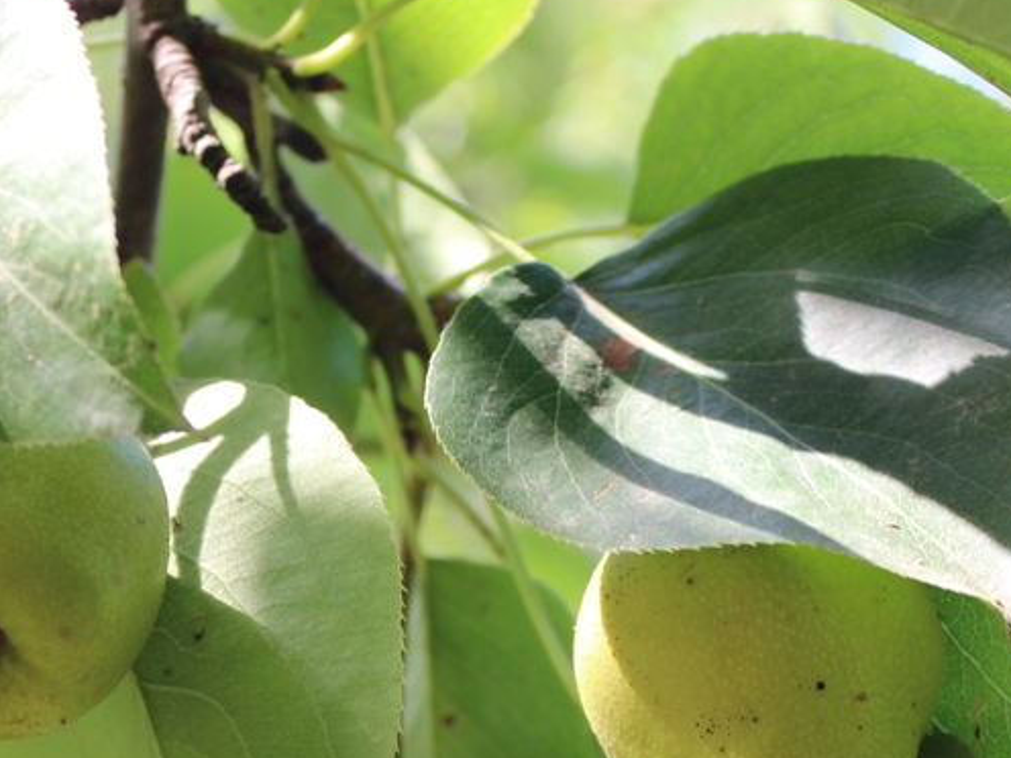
how far between the dark green leaf at 795,392 and the thin twig at 204,133
(in m)
Answer:
0.085
Depth reading at the point at 223,598 in m?
Answer:
0.260
Estimate the distance from the camera to the thin twig at 204,133. (in m)
Answer:
0.275
